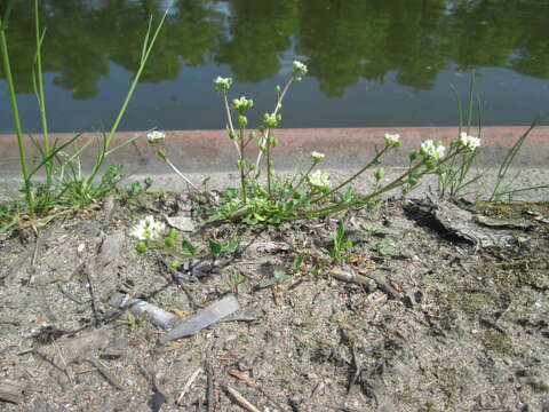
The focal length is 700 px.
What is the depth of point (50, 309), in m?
0.460
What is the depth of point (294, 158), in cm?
63.3
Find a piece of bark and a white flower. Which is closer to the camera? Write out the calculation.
Piece of bark: at (467, 224), depth ≈ 51.7 cm
White flower: at (148, 229), depth ≈ 42.9 cm
Comparison: 42.9 < 51.7
Closer to the camera: white flower
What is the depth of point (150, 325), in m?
0.446
